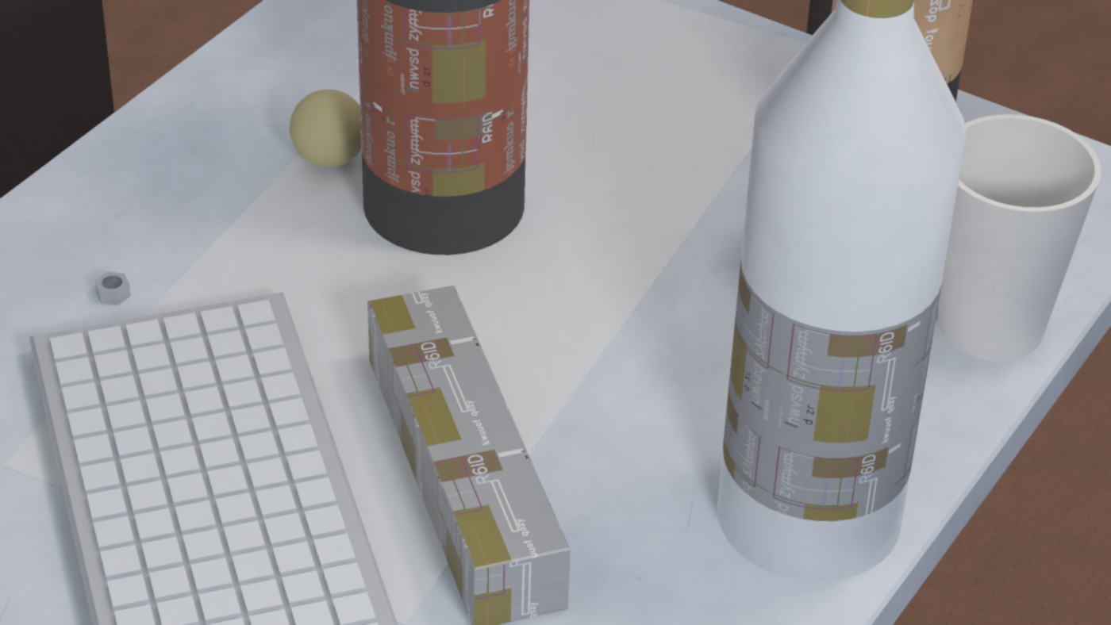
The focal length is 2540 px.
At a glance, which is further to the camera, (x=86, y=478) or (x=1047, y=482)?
(x=1047, y=482)

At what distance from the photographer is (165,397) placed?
123.5 centimetres

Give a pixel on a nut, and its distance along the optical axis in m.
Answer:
[113, 293], 1.307 m

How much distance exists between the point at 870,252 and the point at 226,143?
49.1cm

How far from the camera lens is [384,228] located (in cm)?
135.2

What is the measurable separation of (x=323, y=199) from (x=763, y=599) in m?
0.36

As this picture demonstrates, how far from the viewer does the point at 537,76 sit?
147.3 cm

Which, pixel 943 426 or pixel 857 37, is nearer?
pixel 857 37

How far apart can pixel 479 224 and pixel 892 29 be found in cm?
38.0

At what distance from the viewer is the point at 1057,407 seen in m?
2.61

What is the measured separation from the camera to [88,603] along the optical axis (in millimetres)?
1150

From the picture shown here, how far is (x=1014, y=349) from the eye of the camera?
1.29 meters

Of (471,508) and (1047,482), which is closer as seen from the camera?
(471,508)

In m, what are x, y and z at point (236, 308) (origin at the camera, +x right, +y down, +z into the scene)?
(-0.162, -0.002, 1.290)

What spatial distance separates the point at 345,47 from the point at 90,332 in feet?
0.98

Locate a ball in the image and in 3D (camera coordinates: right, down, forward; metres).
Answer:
(326, 128), at (-0.124, -0.100, 1.374)

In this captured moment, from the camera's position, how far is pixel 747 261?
109.3 cm

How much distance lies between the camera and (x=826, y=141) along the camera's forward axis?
102.5cm

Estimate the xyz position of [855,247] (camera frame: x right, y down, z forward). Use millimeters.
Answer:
(124, -27, 1046)
